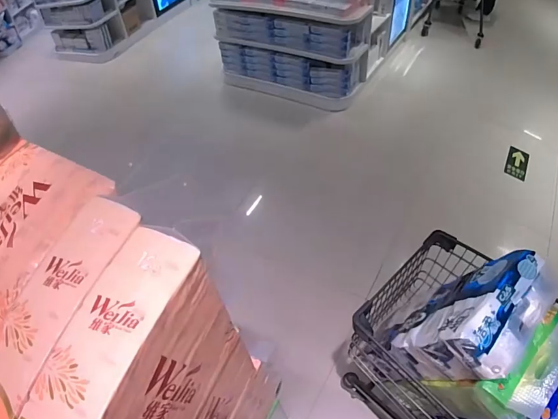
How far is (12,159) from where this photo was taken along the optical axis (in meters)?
0.570

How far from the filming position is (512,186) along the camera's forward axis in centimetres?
199.6

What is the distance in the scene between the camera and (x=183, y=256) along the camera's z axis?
392mm

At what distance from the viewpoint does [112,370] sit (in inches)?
12.75

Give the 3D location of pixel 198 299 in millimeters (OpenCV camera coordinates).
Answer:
(-88, 95, 421)

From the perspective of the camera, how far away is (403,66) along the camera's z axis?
263.9 centimetres

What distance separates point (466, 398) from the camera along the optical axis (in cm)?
58.8

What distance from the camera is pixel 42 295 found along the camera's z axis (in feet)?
1.241

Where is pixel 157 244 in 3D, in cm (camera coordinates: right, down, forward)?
(-12.6, 3.3, 40.2)

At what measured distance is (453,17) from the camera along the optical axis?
3.172m

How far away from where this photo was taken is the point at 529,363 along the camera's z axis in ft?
1.756

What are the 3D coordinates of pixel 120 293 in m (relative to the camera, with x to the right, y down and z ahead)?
(-0.158, 0.076, 0.371)
